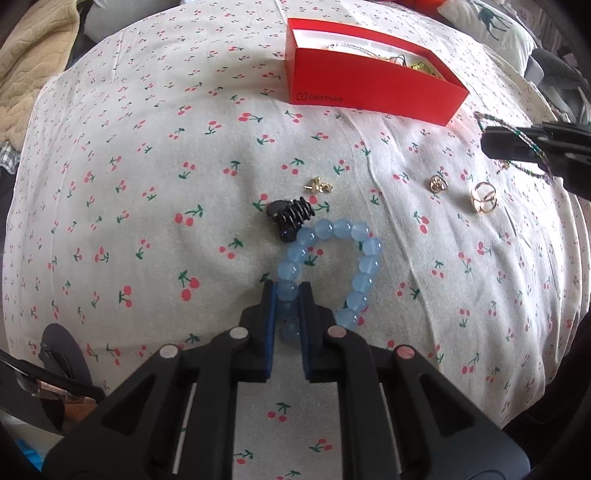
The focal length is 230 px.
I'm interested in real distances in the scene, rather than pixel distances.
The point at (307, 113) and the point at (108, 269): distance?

The point at (307, 113) and the point at (108, 269) are 192 mm apart.

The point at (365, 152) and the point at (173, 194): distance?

The point at (365, 152) and the point at (173, 194) are 140 mm apart.

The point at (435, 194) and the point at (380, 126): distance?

The point at (435, 194) and the point at (380, 126) are 74 mm apart.

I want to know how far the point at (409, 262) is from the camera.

The point at (409, 262) lies at roughly 123 mm from the camera.

